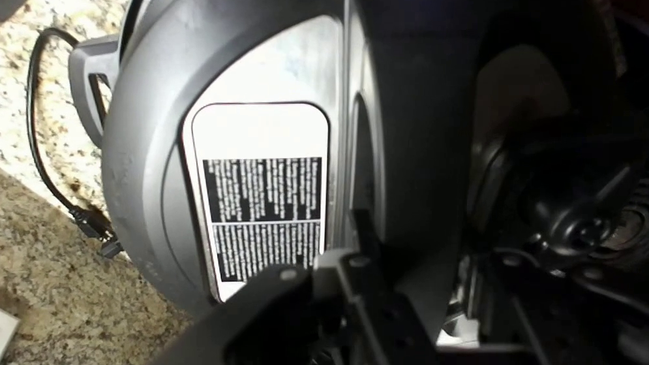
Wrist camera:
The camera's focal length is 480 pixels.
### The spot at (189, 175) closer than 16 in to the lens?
Yes.

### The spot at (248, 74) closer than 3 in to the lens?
No.

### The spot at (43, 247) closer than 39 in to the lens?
Yes.

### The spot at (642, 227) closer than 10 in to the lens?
No.

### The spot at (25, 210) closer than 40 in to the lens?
Yes.

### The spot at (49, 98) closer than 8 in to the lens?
No.

